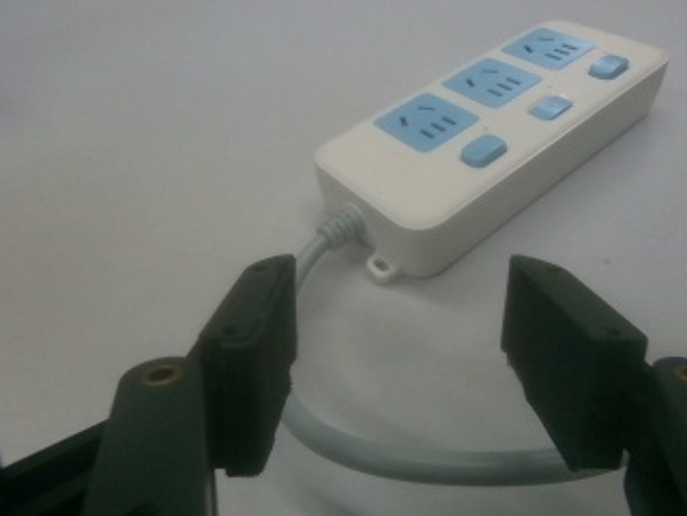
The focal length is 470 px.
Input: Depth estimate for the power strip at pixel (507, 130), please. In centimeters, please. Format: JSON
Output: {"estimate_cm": 19.0}
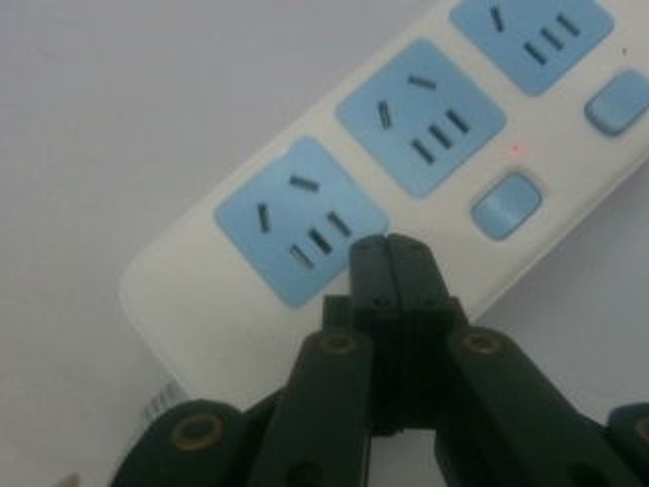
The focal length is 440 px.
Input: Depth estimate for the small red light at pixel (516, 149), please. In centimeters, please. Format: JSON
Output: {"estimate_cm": 11.3}
